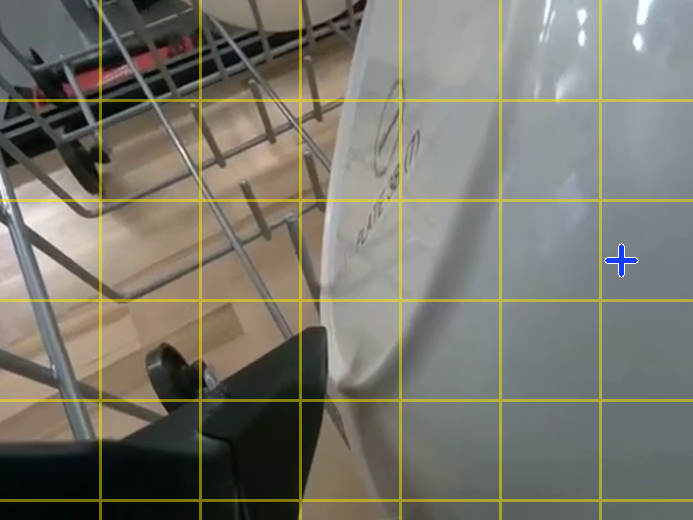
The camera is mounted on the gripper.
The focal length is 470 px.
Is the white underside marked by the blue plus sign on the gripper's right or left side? The answer is right.
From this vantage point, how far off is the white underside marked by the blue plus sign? That's 2.3 inches.
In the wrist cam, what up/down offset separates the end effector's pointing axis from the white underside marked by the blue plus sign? 1.4 inches up in the wrist view.
